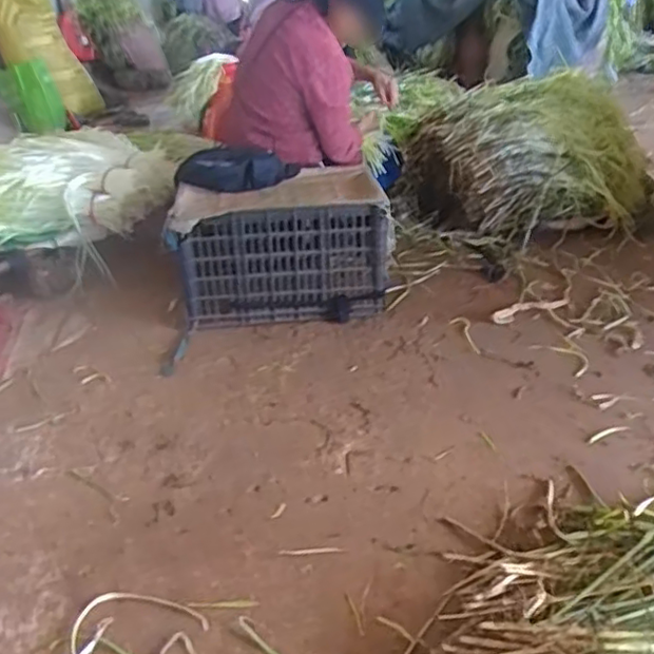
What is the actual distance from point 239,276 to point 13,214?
0.647m

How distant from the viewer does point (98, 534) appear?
1083 millimetres

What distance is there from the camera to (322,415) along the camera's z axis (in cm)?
135.8

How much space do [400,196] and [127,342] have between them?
1.102 metres

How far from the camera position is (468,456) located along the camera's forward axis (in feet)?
4.019

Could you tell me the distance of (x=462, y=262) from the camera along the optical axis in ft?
6.610

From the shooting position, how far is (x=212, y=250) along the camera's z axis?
5.370 feet

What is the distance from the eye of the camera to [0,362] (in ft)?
5.091

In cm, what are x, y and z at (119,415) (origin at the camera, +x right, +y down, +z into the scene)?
(-42.0, 17.9, 136.6)

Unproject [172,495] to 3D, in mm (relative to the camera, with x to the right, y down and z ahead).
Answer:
(-266, 290, 1161)

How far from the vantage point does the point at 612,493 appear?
1.111 m

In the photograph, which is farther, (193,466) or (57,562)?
(193,466)

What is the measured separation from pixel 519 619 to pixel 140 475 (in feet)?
2.285

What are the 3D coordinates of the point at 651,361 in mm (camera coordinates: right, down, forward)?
(727, 77, 1510)

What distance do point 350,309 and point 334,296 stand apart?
5.9 centimetres

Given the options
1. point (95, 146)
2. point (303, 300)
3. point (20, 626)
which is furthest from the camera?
point (95, 146)

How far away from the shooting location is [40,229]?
1811 mm

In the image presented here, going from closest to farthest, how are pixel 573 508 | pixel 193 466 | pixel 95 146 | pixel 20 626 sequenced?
pixel 20 626
pixel 573 508
pixel 193 466
pixel 95 146

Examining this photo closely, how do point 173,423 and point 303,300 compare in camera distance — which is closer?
point 173,423

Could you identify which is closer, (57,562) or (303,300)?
(57,562)

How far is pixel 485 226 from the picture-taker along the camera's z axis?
212.9cm

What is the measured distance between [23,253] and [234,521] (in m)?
1.068

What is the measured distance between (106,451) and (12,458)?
0.582 feet
